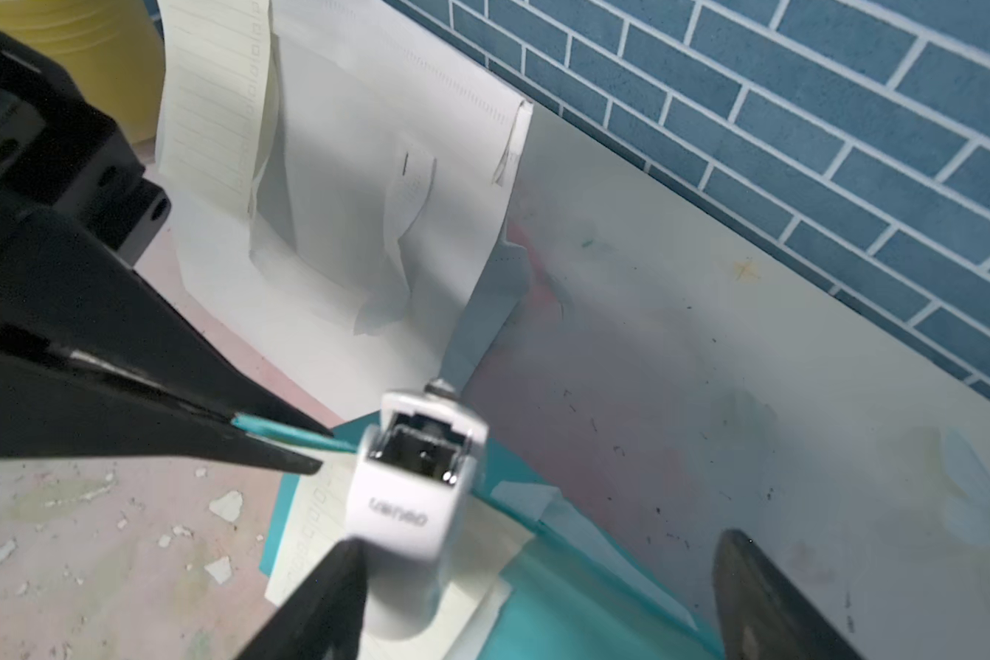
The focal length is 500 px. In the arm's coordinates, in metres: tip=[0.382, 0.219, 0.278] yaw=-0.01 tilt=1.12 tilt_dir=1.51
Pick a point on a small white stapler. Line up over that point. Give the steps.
Small white stapler: pixel (411, 560)
Where the gripper would land: (484, 642)
Offset right in the picture ≈ -0.023 m
Offset up in the picture ≈ -0.002 m
Picture right, in the arm's axes = (cos(yaw), sin(yaw)) = (cos(-0.01), sin(-0.01)) = (1.000, -0.010)
Picture up, in the arm's axes = (-sin(yaw), cos(yaw)) = (0.010, 1.000)
Move = offset right * picture right + offset up * picture up = -0.023 * (1.000, -0.010) + (-0.002) * (0.010, 1.000) = (-0.023, -0.002) m
New position = tip + move = (0.382, 0.219) + (-0.023, -0.002) = (0.359, 0.217) m
Distance to move = sqrt((-0.023)^2 + (-0.002)^2) = 0.023 m
Lined up before moving (within 0.02 m)? 0.023 >= 0.02, so no
